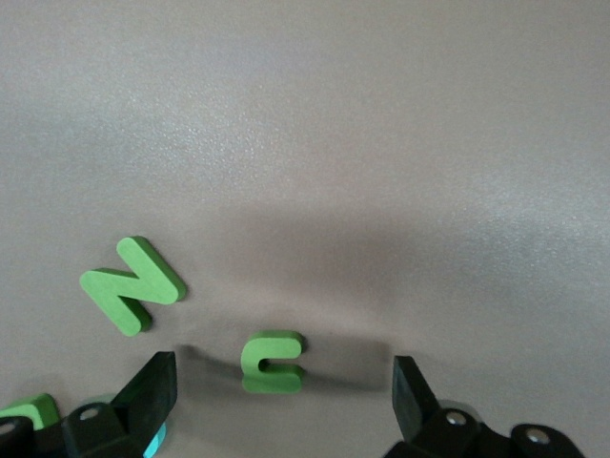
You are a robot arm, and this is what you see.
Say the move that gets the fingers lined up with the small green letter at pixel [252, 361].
left 0.012m; up 0.013m
